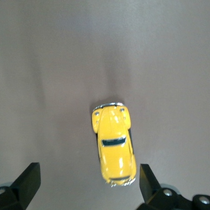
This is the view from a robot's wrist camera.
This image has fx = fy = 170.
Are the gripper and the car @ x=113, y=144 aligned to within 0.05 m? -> yes
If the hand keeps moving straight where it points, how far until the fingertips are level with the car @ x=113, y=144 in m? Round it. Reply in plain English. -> 0.03 m ahead.
